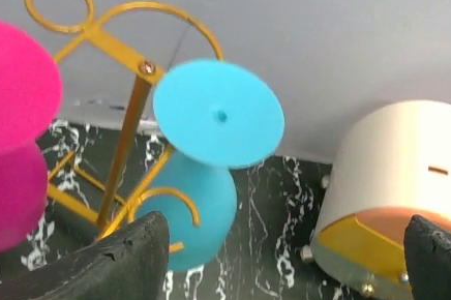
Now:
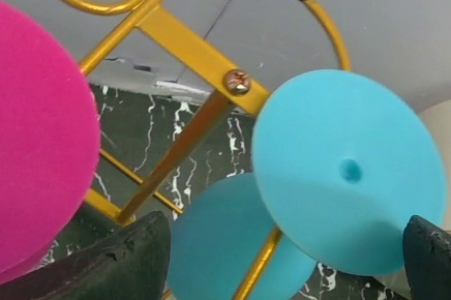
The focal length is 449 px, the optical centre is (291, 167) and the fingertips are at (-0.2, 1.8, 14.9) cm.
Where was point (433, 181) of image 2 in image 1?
[275, 121]
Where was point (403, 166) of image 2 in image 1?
[251, 111]
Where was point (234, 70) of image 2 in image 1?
[145, 61]
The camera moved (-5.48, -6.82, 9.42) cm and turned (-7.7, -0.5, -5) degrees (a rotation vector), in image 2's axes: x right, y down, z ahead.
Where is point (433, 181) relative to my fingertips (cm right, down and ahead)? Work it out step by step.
Same point in image 1: (275, 121)
Lens distortion: small
Without the rotation = (275, 121) rotated by (7.7, 0.5, 5) degrees = (285, 58)
Parallax in x = 285 − 433 = -148 px
Pixels from centre = 285 − 291 = -6 px
Depth = (focal length × move right − pixels from centre × move ahead) ÷ parallax = (449 × (-5.48) − (-6) × 9.42) ÷ (-148) = (-2460.52 − (-56.52)) ÷ (-148) = -2404 ÷ (-148) = 16.2 cm
Right of the camera = (x − centre x) × depth ÷ focal length = (433 − 291) × 16.2 ÷ 449 = 5.1 cm
Down from the camera = (y − centre y) × depth ÷ focal length = (181 − 167) × 16.2 ÷ 449 = 0.5 cm
From the fingertips = (right, down, depth) − fingertips = (5.1, 0.5, 16.2) − (-0.2, 1.8, 14.9) = (5.3, -1.3, 1.3) cm
Between the fingers? no
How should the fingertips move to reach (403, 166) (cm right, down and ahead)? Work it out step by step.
Same point in image 1: (251, 111)
Lens distortion: small
Without the rotation = (251, 111) rotated by (7.7, 0.5, 5) degrees = (262, 45)
Parallax in x = 262 − 403 = -141 px
Pixels from centre = 262 − 291 = -29 px
Depth = (focal length × move right − pixels from centre × move ahead) ÷ parallax = (449 × (-5.48) − (-29) × 9.42) ÷ (-141) = (-2460.52 − (-273.18)) ÷ (-141) = -2187.34 ÷ (-141) = 15.5 cm
Right of the camera = (x − centre x) × depth ÷ focal length = (403 − 291) × 15.5 ÷ 449 = 3.9 cm
Down from the camera = (y − centre y) × depth ÷ focal length = (166 − 167) × 15.5 ÷ 449 = 0.0 cm
From the fingertips = (right, down, depth) − fingertips = (3.9, 0.0, 15.5) − (-0.2, 1.8, 14.9) = (4.1, -1.8, 0.6) cm
Between the fingers? no
